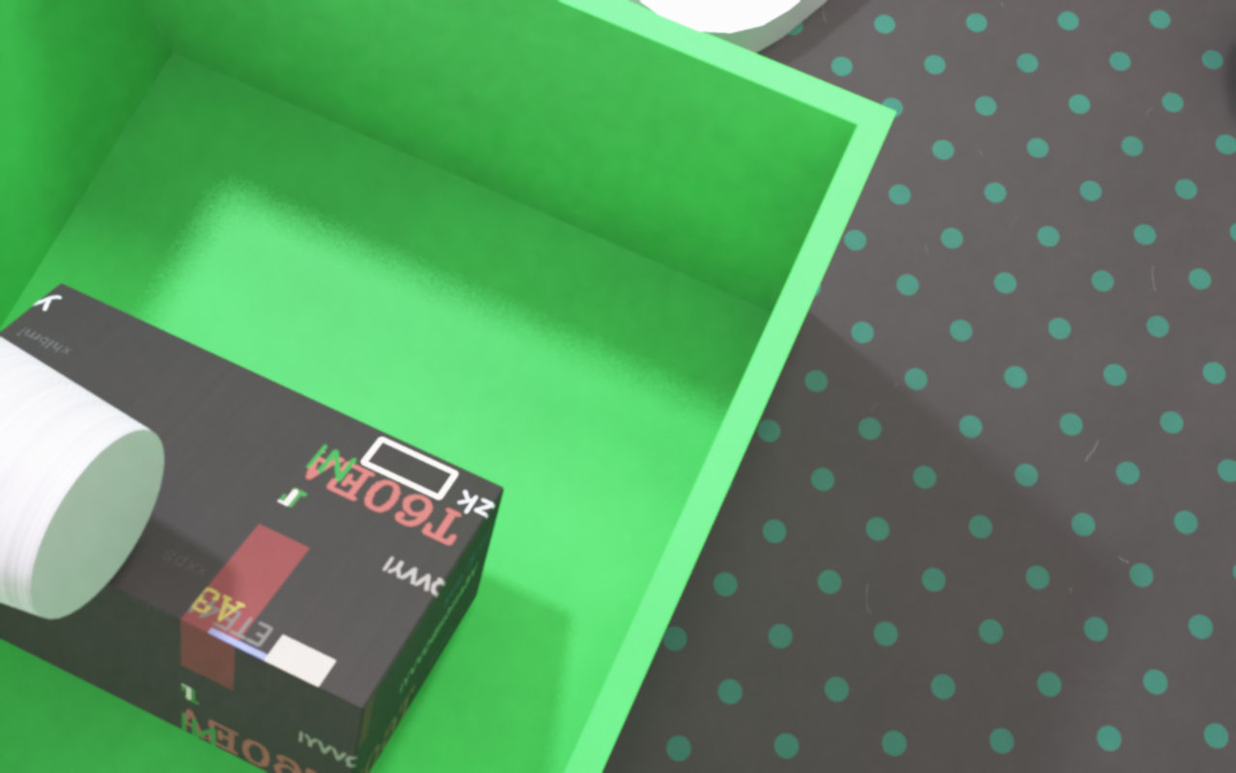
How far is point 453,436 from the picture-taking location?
19.86 inches

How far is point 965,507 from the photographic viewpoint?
0.501m

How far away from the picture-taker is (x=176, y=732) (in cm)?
47.4

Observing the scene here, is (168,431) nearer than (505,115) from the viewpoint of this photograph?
Yes

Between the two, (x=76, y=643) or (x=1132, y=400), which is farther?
(x=1132, y=400)

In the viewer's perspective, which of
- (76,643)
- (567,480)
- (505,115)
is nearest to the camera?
(76,643)

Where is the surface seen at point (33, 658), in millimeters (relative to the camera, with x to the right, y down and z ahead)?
(-220, 102, 481)

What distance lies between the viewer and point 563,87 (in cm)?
41.7

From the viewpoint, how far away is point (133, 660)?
403mm

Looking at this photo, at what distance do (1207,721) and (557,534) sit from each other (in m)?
0.254

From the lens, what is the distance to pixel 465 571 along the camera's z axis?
43.6cm

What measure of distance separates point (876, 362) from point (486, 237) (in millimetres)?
167

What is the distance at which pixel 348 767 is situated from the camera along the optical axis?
395 mm

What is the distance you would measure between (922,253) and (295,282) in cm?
25.7

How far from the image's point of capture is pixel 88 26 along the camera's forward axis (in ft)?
1.598

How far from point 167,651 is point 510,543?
14.1cm

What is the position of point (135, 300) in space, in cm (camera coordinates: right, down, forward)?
(-19.6, -3.5, 51.9)

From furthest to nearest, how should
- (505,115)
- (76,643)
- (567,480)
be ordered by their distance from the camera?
1. (567,480)
2. (505,115)
3. (76,643)

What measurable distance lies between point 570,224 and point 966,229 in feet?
0.539

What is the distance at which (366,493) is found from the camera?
42.5 centimetres

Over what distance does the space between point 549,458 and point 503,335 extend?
0.177 ft

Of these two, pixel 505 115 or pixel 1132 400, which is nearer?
pixel 505 115

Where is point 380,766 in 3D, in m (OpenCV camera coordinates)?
(-0.087, 0.140, 0.471)
